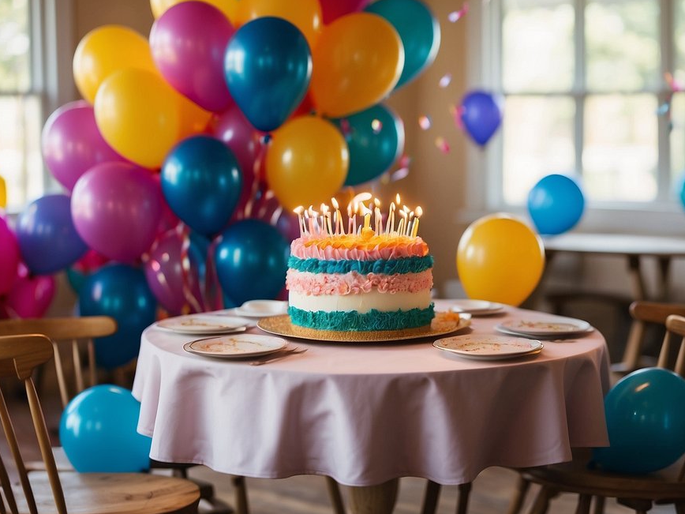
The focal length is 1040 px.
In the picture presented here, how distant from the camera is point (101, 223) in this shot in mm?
3779

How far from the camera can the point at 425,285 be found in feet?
8.15

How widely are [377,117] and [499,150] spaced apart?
266 centimetres

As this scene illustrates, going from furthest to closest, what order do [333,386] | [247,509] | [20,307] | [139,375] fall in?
[20,307] > [247,509] > [139,375] > [333,386]

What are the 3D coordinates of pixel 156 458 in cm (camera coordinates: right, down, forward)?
(-39, 43, 219)

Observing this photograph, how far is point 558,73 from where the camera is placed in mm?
6427

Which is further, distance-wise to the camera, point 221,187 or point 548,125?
point 548,125

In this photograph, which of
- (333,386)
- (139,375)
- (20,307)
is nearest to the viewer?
(333,386)

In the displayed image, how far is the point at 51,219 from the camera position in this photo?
4.10 meters

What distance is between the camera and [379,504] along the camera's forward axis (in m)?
2.43

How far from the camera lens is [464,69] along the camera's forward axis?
670 centimetres

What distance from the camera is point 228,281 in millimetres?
3758

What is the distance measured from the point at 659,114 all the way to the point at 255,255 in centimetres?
298

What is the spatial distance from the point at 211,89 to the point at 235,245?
0.57m

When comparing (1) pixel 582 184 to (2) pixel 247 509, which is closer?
(2) pixel 247 509

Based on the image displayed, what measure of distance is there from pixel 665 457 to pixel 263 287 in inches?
67.7

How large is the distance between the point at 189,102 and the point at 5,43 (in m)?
2.49

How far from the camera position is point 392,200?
6822mm

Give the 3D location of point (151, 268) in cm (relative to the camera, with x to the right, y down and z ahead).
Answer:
(-72, 4, 392)

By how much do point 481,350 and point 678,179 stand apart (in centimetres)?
414

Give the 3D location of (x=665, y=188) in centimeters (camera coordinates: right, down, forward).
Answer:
(187, -40, 600)

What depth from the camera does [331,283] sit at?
2394mm

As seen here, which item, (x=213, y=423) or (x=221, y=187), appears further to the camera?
(x=221, y=187)
